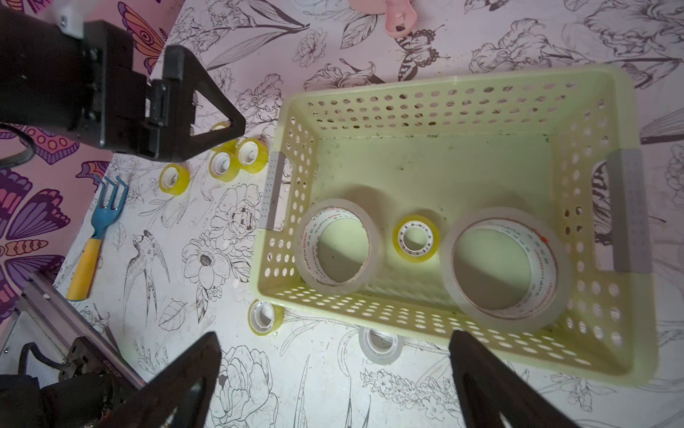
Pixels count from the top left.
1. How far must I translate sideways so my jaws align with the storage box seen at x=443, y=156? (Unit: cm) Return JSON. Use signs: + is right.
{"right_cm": 12.6}
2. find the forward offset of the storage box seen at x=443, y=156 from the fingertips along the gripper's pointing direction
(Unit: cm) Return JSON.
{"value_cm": 22.1}
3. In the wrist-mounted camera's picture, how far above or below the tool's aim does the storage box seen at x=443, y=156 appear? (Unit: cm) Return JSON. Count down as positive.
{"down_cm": -1.3}
